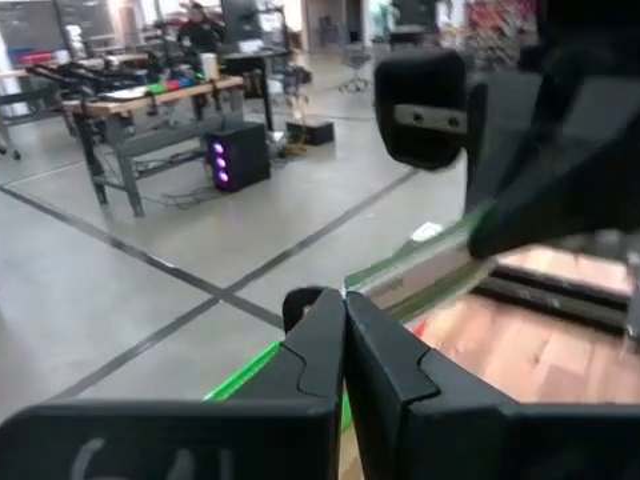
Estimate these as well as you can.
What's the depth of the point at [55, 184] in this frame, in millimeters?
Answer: about 4124mm
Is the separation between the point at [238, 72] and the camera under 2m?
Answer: no
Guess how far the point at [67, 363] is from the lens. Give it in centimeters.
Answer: about 184.6cm
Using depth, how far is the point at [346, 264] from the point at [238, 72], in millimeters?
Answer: about 2338mm
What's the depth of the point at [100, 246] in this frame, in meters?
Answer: about 2.870m
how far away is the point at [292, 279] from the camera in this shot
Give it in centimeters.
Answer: about 230.5cm
